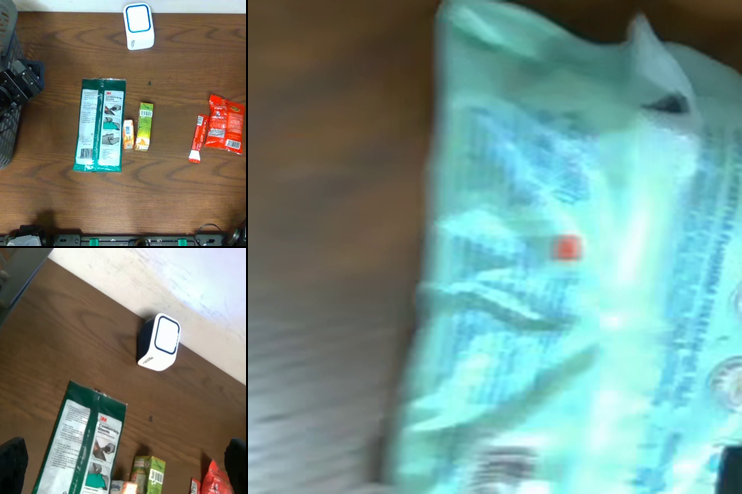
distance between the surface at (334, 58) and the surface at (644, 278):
8 cm
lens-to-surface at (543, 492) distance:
17 cm
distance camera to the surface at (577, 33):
16 cm
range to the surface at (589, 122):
15 cm
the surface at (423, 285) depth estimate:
17 cm
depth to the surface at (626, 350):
16 cm
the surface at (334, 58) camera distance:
16 cm
